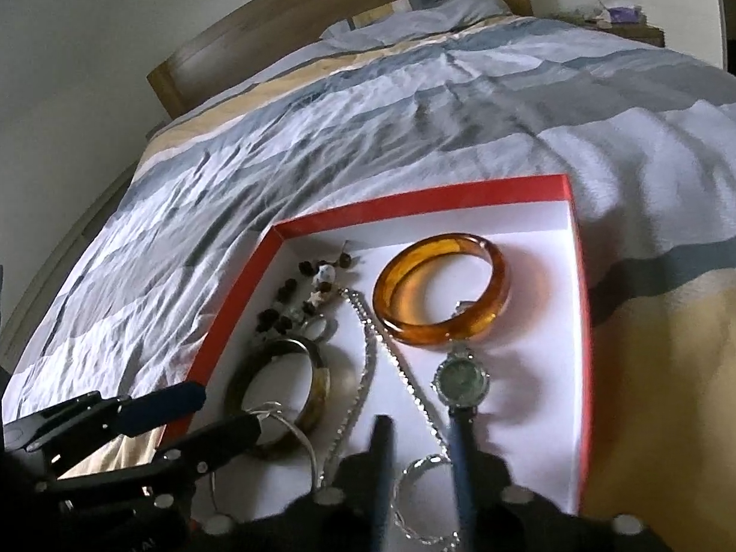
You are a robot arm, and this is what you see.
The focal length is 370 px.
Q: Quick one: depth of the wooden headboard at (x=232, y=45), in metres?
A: Roughly 1.165 m.
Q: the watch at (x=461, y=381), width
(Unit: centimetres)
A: Around 2.2 cm across.
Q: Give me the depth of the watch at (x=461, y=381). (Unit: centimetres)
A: Its depth is about 15.0 cm.
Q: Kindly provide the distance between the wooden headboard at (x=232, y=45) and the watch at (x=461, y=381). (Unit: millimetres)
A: I get 1911 mm.
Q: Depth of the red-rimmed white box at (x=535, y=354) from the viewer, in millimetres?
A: It's about 162 mm away.
